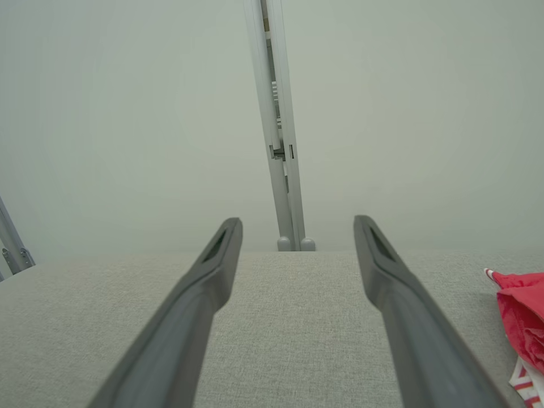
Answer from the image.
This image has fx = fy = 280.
How much distance lies between the surface at (341, 326) and the surface at (526, 185), point to point? ~614 mm
Hey, which is nearer the camera, the surface at (215, 385) or the surface at (526, 185)? the surface at (215, 385)
How far does the surface at (535, 179) lie from the point of view of this shot? ~587 mm
What's the camera depth reading for the surface at (484, 242)? ~661 mm
For this image, is the camera closer to the surface at (203, 178) or not, when compared with the surface at (341, 326)? Reply YES or NO. NO
